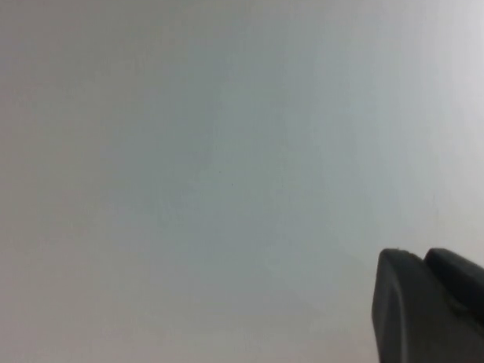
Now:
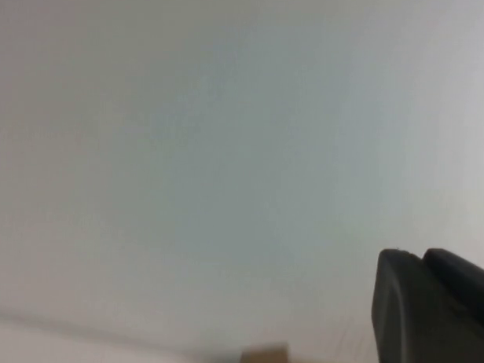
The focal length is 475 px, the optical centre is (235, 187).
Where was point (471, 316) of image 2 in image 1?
on the gripper
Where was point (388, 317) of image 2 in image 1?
on the gripper
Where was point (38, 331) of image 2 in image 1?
out of view
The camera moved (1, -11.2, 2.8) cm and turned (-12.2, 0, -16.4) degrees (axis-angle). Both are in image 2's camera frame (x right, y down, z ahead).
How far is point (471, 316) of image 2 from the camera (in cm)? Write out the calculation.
In image 1: it moves with the camera, so can't triangulate
Depth by eye ≈ 8.1 cm
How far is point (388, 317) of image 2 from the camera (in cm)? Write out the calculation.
In image 1: it moves with the camera, so can't triangulate
Depth by eye ≈ 10.1 cm
